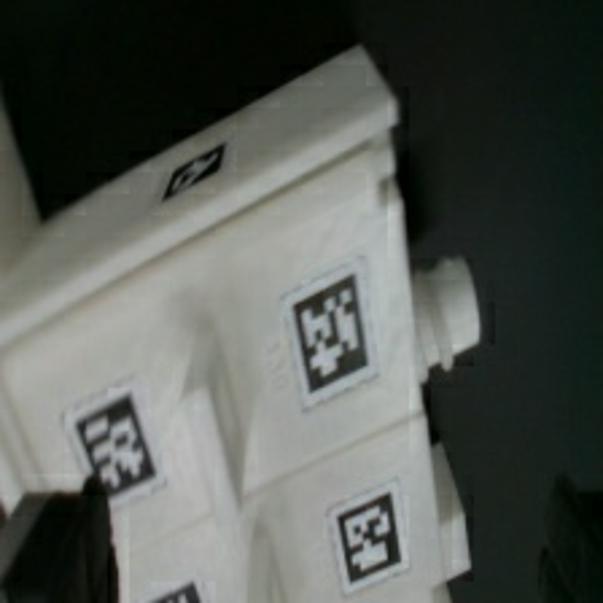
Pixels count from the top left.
1. Out of point (359, 518) and point (531, 375), which is closer in?
point (359, 518)
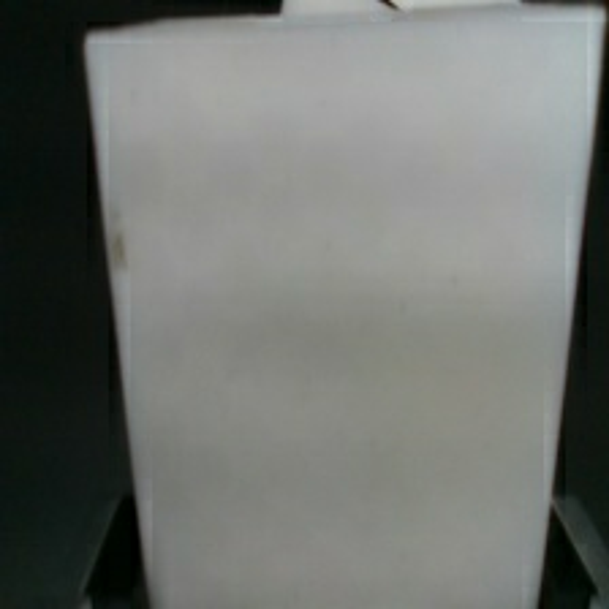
2. Out of point (69, 55) and point (91, 430), which is closer in?
point (69, 55)
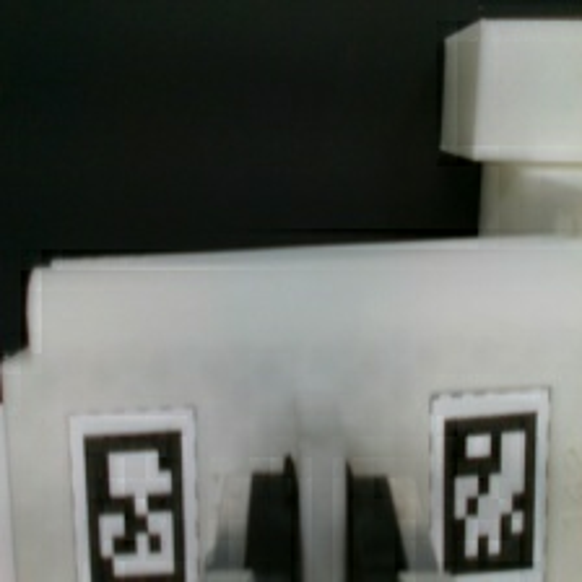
3. Out of point (437, 229) and point (541, 424), which is closer in?
point (541, 424)
